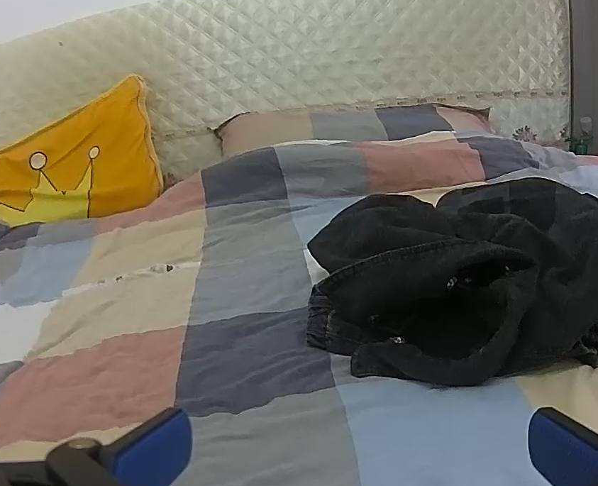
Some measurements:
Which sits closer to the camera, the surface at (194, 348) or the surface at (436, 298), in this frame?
the surface at (436, 298)
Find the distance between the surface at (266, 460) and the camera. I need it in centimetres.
36.1cm
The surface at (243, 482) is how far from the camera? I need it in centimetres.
34.4cm
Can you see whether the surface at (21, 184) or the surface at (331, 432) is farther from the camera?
the surface at (21, 184)
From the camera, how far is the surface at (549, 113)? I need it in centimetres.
133.5cm
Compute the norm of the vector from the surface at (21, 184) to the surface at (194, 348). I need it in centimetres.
92.4cm
